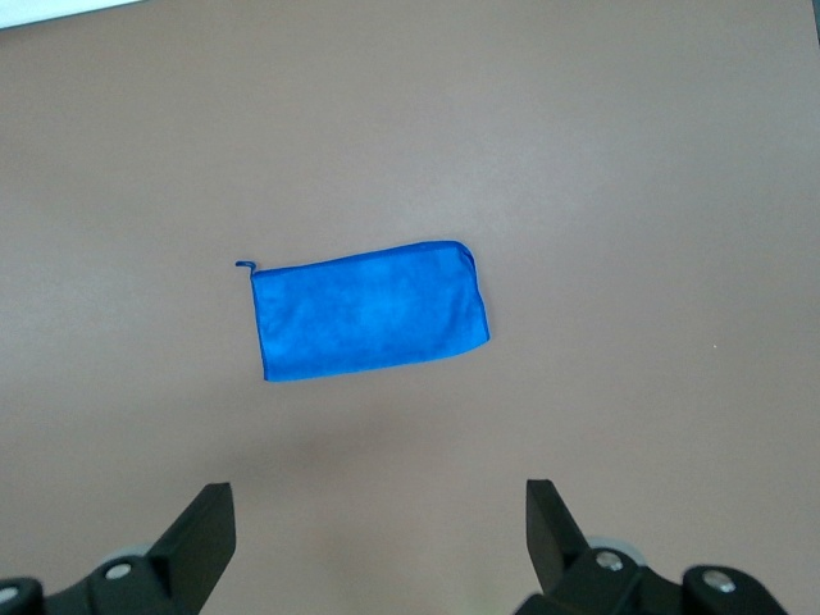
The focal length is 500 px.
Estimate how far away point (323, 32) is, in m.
0.649
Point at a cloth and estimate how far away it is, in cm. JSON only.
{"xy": [397, 306], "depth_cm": 65.5}
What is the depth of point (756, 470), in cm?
67.2
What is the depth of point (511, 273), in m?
0.664
